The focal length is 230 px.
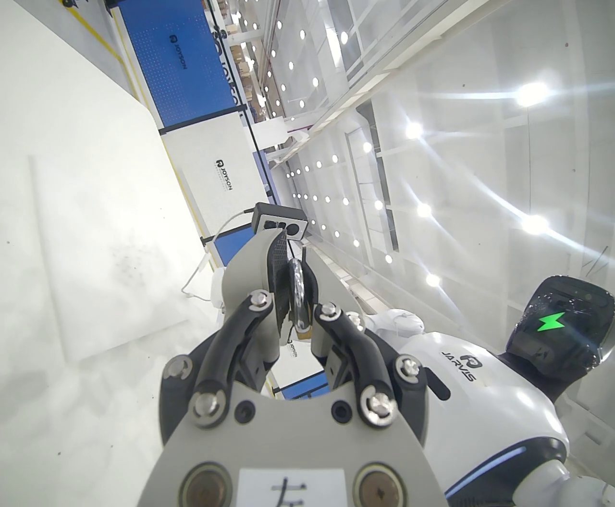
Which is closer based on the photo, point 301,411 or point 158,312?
point 301,411

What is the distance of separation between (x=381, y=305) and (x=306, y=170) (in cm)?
453.2

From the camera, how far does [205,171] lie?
3.039 m

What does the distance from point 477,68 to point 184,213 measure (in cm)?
419.0

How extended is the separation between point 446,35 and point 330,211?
477.2 cm

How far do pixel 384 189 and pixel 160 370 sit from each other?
5502mm

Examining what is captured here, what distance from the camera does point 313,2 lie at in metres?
4.141

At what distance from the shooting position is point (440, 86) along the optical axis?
330.9cm

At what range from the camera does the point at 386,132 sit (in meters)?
4.482

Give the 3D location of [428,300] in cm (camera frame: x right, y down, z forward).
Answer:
(292.1, 106.5, 509.2)

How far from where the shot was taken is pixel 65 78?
268mm

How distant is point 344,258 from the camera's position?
7390 millimetres

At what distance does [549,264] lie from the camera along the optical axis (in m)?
2.916

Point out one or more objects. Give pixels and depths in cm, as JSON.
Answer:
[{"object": "silver shackle", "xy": [296, 287], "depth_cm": 10.9}]

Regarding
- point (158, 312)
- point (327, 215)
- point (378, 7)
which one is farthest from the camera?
point (327, 215)

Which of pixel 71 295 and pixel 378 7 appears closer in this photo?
pixel 71 295

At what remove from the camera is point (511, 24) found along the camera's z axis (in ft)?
7.459

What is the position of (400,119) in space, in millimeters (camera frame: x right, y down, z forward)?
(1864, -2469, 4118)
